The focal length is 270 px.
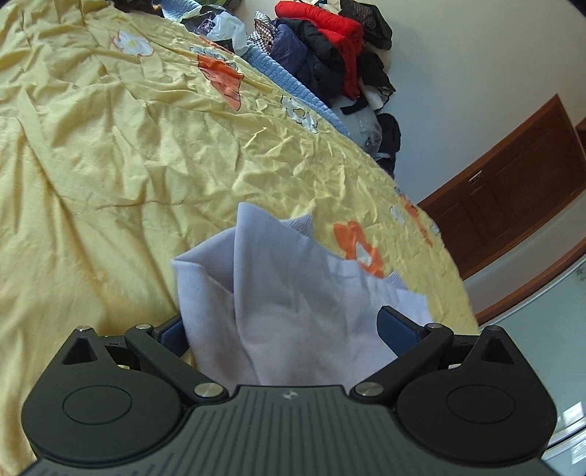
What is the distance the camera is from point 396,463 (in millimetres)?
36

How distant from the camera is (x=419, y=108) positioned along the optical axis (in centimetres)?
174.2

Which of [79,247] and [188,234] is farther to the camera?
[188,234]

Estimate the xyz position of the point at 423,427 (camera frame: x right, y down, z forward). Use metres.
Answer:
(0.029, 0.040, 0.044)

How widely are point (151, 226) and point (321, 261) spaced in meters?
0.149

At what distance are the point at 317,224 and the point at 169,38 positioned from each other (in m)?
0.392

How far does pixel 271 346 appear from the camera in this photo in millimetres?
158

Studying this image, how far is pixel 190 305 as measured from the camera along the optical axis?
0.415ft

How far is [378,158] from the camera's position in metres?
1.749

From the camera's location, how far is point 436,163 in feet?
6.282

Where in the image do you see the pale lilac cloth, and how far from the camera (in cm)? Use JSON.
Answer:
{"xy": [278, 293], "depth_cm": 18.8}

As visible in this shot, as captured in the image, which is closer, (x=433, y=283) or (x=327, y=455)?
(x=327, y=455)

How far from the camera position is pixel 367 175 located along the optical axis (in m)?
0.565

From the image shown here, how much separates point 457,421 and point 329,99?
1652 mm

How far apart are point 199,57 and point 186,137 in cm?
22.1

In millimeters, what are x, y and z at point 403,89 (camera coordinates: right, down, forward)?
(864, -1163, 1710)

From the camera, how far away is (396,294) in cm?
33.7

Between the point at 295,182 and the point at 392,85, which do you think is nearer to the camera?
the point at 295,182
